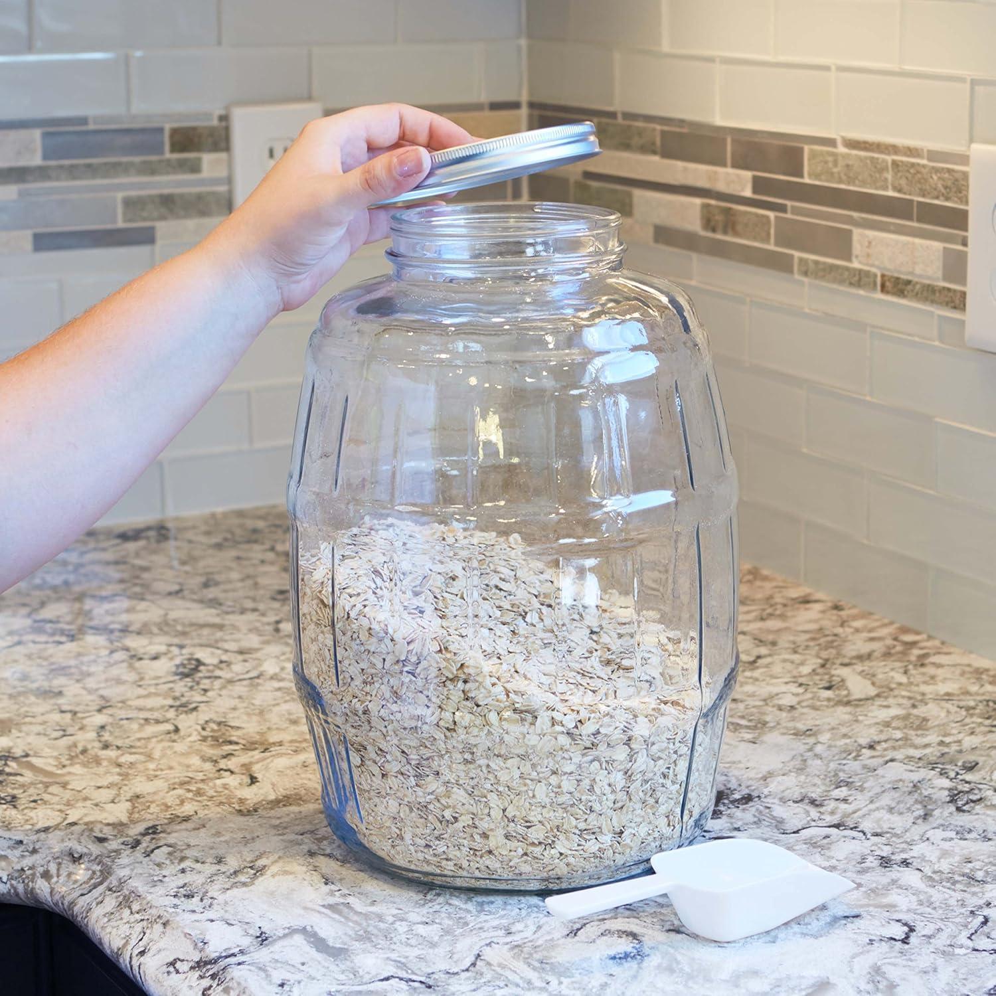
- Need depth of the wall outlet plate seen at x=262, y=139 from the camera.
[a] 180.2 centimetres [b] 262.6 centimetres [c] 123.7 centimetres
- [a]
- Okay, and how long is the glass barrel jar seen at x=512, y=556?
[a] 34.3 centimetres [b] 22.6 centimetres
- [a]
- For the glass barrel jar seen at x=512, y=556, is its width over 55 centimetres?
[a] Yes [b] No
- [b]
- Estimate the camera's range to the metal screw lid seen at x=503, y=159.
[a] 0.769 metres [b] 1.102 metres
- [b]
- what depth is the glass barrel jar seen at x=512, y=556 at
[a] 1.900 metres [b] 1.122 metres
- [b]
